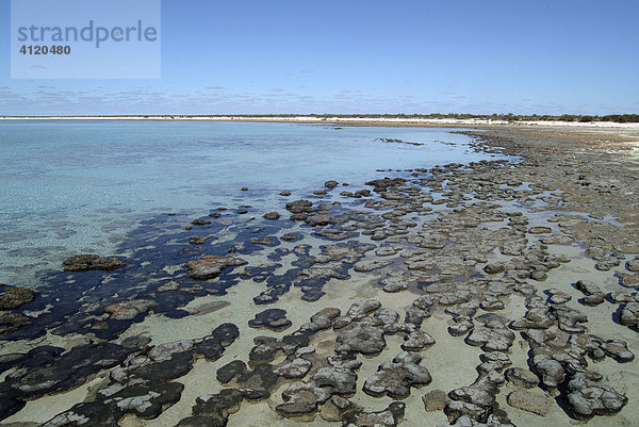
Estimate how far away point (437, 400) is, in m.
4.189
